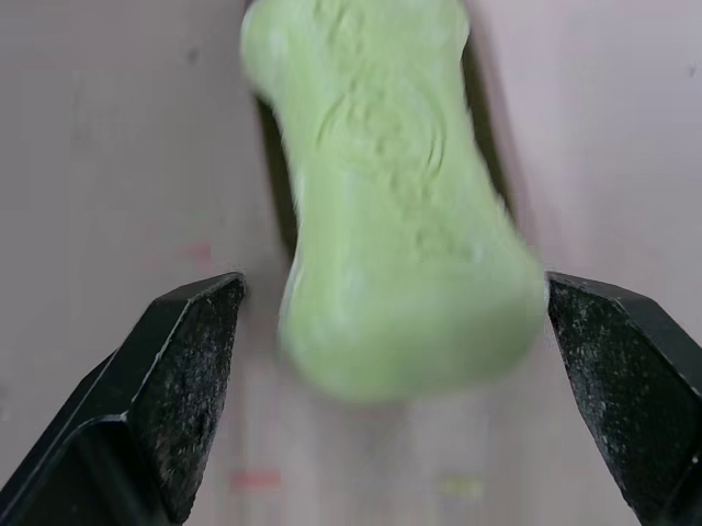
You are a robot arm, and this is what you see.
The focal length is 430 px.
The pale green soap bar at column 395, row 218 is how far from the camera?
Answer:
76 mm
If I'm looking through this camera, how far away is the surface at column 185, row 330?
Answer:
70 mm
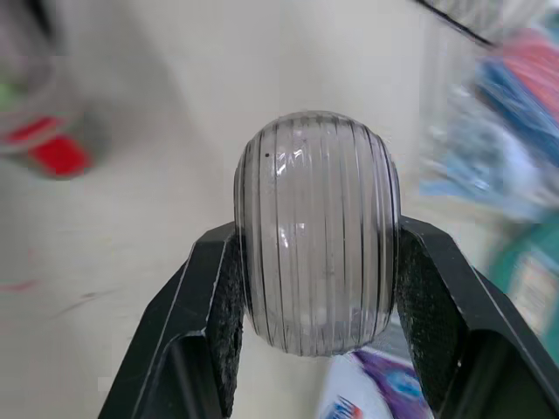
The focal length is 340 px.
The surface at column 309, row 279 is how far from the camera?
Answer:
84 mm
If I'm looking through this camera, how far away is the surface at column 106, row 155?
Answer:
204 mm
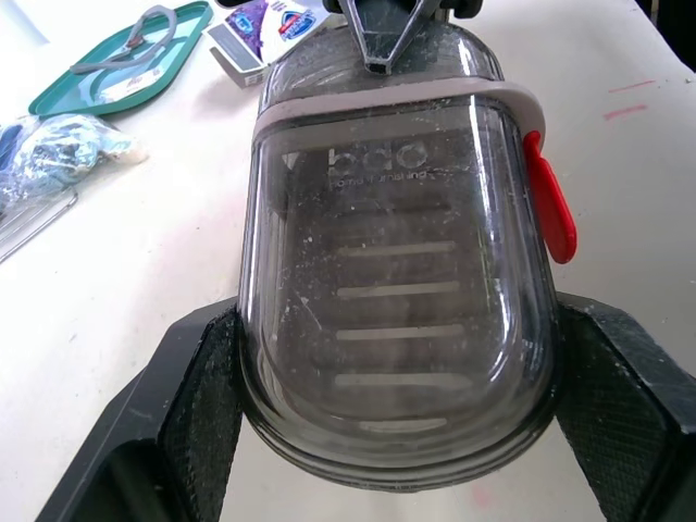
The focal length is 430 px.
The red latch at column 550, row 206 is how far from the camera?
Answer:
88 mm
If I'm looking through this camera, how far away is the surface at column 53, row 195?
Answer:
396 mm
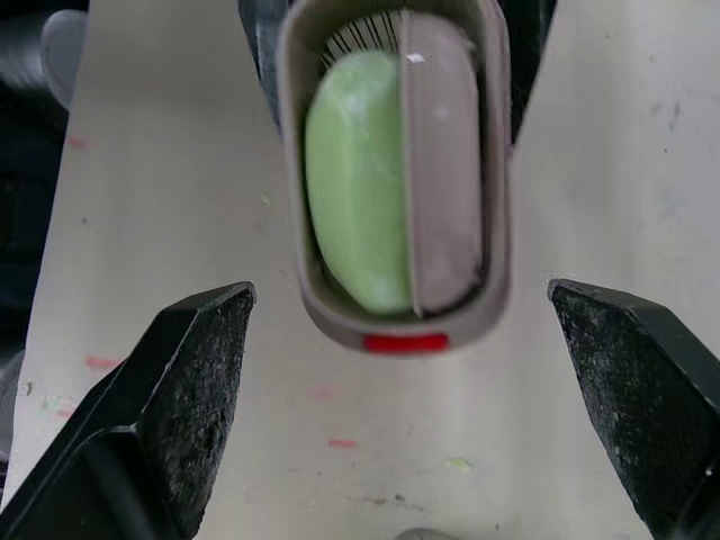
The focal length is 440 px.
The surface at column 326, row 318 is how far from the camera?
Answer:
79 mm
If I'm looking through this camera, how far away is the green soap at column 357, row 180?
Answer:
75 mm
